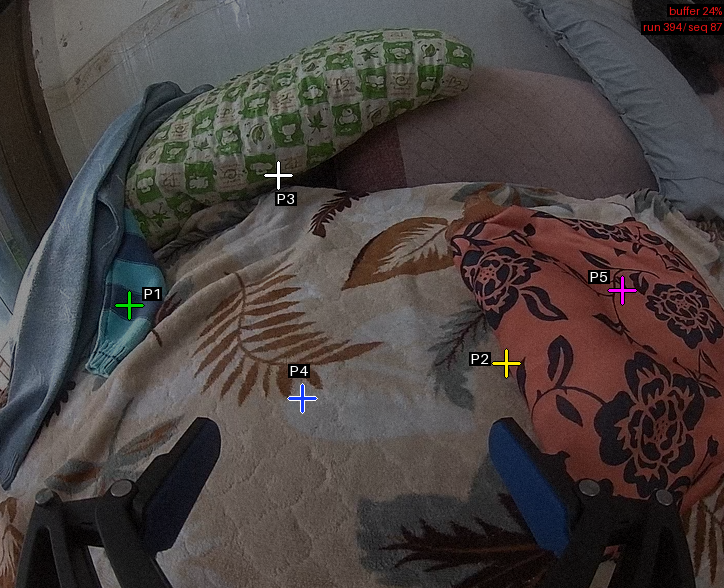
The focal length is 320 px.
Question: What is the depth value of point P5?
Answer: 175 mm

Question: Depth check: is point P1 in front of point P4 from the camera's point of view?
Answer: nope

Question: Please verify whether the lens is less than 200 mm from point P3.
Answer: nope

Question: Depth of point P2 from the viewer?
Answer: 182 mm

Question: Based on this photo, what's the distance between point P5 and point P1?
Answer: 475 mm

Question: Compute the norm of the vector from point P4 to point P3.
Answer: 293 mm

